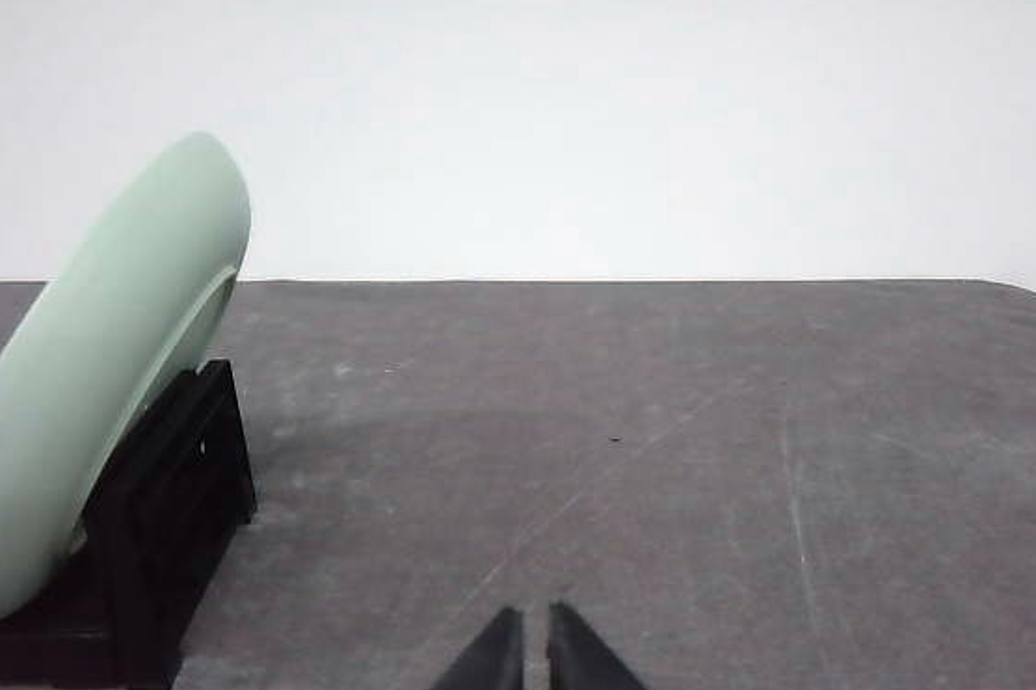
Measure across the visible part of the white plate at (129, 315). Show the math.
True size ≈ 4.1 cm
Edge pixels: (9, 342), (130, 425)
Apparent size = √((130 - 9)² + (425 - 342)²) = 147 px
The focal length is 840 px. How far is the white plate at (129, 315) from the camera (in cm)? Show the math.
Distance from the camera = focal length × true size / apparent size = 840 × 4.1 / 147 = 23.4 cm
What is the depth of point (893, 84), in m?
0.650
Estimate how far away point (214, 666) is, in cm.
30.8
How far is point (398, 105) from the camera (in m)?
0.650
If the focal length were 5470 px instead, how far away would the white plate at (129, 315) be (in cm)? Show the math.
Distance from the camera = focal length × true size / apparent size = 5470 × 4.1 / 147 = 152.6 cm
